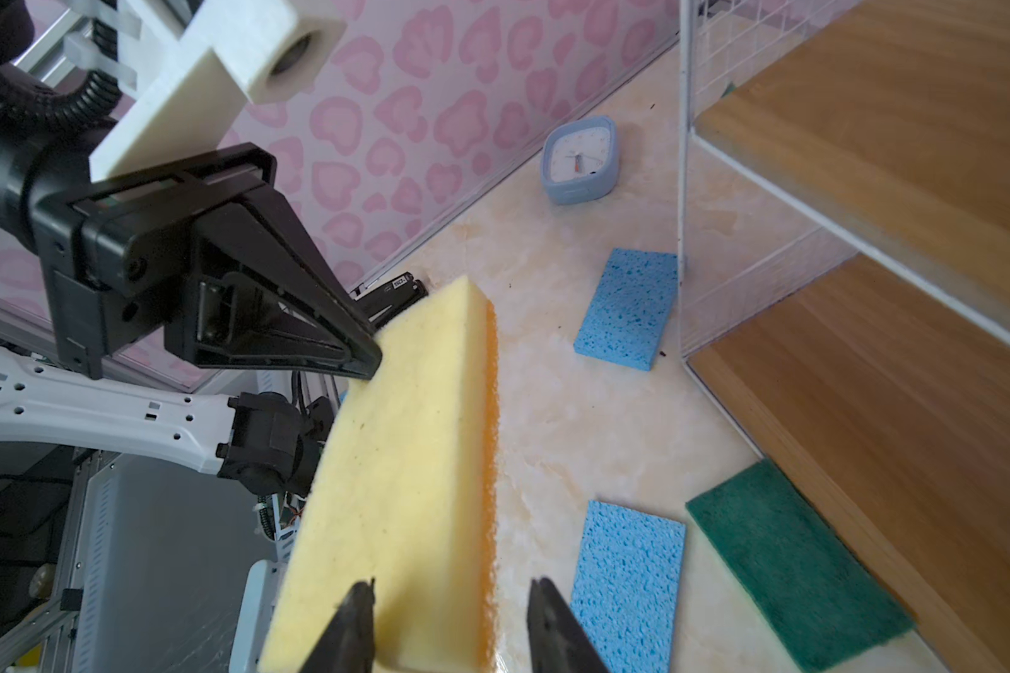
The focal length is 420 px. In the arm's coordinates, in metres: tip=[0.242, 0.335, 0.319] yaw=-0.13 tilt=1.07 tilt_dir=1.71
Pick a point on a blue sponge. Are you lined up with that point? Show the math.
Blue sponge: pixel (630, 557)
Going straight down, the gripper lands at: (449, 603)
Error right in the image: about 0.015 m
Error up in the image: about 0.044 m
Image right, in the arm's axes = (cos(yaw), sin(yaw)) = (cos(-0.13), sin(-0.13)) = (0.992, -0.130)
Image up, in the arm's axes = (-sin(yaw), cos(yaw)) = (0.130, 0.992)
Move = error right * image right + error up * image up = 0.015 * (0.992, -0.130) + 0.044 * (0.130, 0.992) = (0.021, 0.042) m
New position = tip + move = (0.242, 0.335) + (0.021, 0.042) = (0.263, 0.377) m
Length of the move = sqrt(0.021^2 + 0.042^2) = 0.047 m
Lined up (within 0.02 m)? 0.047 >= 0.02, so no
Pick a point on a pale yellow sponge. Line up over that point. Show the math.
Pale yellow sponge: pixel (399, 510)
Going straight down, the gripper lands at: (449, 603)
Error right in the image: about -0.017 m
Error up in the image: about 0.021 m
Image right, in the arm's axes = (cos(yaw), sin(yaw)) = (cos(-0.13), sin(-0.13)) = (0.992, -0.130)
Image up, in the arm's axes = (-sin(yaw), cos(yaw)) = (0.130, 0.992)
Move = error right * image right + error up * image up = -0.017 * (0.992, -0.130) + 0.021 * (0.130, 0.992) = (-0.014, 0.023) m
New position = tip + move = (0.242, 0.335) + (-0.014, 0.023) = (0.228, 0.358) m
Length of the move = sqrt((-0.014)^2 + 0.023^2) = 0.027 m
Lined up before the move (within 0.02 m)? 0.027 >= 0.02, so no
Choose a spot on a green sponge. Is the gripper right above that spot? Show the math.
Green sponge: pixel (827, 607)
Going straight down, the gripper lands at: (449, 603)
Error right in the image: about 0.130 m
Error up in the image: about 0.010 m
Image right, in the arm's axes = (cos(yaw), sin(yaw)) = (cos(-0.13), sin(-0.13)) = (0.992, -0.130)
Image up, in the arm's axes = (-sin(yaw), cos(yaw)) = (0.130, 0.992)
Move = error right * image right + error up * image up = 0.130 * (0.992, -0.130) + 0.010 * (0.130, 0.992) = (0.130, -0.007) m
New position = tip + move = (0.242, 0.335) + (0.130, -0.007) = (0.372, 0.328) m
Length of the move = sqrt(0.130^2 + (-0.007)^2) = 0.130 m
Lined up (within 0.02 m)? 0.130 >= 0.02, so no
